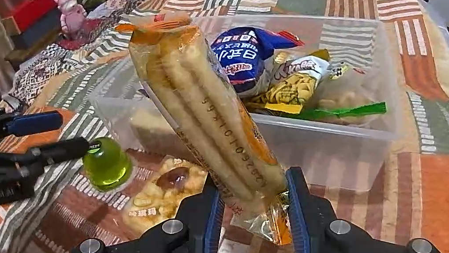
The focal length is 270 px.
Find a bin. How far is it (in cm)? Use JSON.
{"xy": [349, 139], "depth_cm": 15.6}
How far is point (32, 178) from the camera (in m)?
0.123
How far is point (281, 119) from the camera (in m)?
0.166
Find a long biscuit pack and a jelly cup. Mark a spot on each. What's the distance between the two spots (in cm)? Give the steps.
Long biscuit pack: at (194, 100), depth ≈ 8.6 cm
Jelly cup: at (106, 164), depth ≈ 21.7 cm
Gap across the image ≈ 12.4 cm
Depth gap = 21.7 - 8.6 = 13.1 cm
Distance = sqrt(gap across the image^2 + depth gap^2) = sqrt(12.4^2 + 13.1^2) = 18.0 cm
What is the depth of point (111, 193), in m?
0.223
